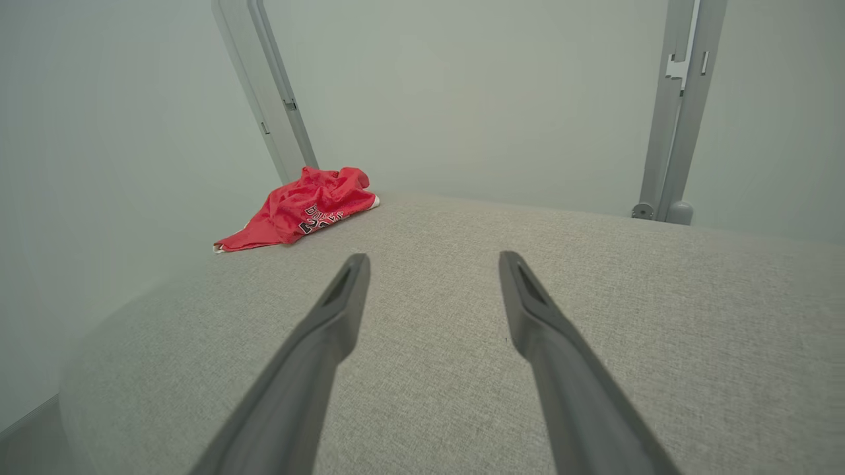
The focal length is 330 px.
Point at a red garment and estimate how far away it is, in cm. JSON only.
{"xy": [318, 200], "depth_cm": 48.6}
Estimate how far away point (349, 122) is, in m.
0.95
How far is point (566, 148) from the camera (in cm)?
66.5
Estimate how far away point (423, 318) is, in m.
0.28
